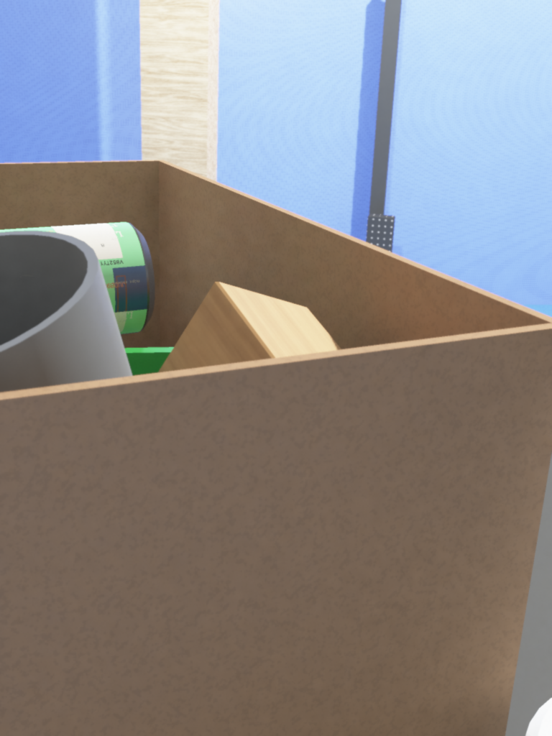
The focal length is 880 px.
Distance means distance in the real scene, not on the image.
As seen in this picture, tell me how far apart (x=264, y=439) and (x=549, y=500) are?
0.34 meters

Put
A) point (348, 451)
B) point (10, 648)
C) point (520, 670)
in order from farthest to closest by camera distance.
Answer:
point (520, 670)
point (348, 451)
point (10, 648)

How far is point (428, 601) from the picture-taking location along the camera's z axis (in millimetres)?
279

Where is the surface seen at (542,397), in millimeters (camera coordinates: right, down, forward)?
(82, 9, 271)

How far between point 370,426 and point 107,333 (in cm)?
7.7

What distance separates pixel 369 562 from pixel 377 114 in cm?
288.1

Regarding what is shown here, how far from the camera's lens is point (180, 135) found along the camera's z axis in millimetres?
2564

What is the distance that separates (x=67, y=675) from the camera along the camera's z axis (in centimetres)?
22.8

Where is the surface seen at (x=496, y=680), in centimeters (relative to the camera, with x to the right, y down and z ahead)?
(7.7, 10.9, 30.7)

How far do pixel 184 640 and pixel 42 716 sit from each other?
0.134ft

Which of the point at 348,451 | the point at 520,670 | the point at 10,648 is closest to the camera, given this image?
the point at 10,648

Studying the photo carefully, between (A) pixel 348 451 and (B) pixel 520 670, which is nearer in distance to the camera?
(A) pixel 348 451

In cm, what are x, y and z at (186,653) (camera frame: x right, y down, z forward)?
(-2.5, 7.9, 24.3)

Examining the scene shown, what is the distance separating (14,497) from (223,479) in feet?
0.17

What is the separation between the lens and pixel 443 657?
11.46 inches

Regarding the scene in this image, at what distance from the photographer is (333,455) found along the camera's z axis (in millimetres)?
242

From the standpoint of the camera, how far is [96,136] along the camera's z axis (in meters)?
2.99

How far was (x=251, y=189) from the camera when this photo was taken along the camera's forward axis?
3.12 metres

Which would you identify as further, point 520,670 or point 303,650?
point 520,670

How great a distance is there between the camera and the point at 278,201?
10.310 ft

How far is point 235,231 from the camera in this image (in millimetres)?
479

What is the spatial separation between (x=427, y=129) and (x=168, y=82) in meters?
1.03
